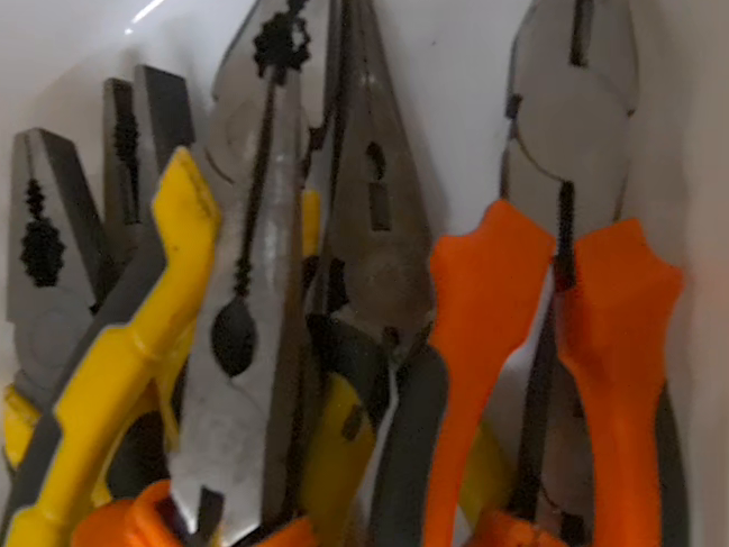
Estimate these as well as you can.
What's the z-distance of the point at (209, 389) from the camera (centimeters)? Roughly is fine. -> 13 cm
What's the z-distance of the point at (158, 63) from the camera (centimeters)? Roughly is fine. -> 19 cm
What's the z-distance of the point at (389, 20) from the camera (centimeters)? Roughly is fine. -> 18 cm
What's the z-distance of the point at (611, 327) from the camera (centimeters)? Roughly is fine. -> 12 cm
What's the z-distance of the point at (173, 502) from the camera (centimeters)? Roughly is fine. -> 13 cm
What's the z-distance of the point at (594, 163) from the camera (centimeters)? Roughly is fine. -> 13 cm
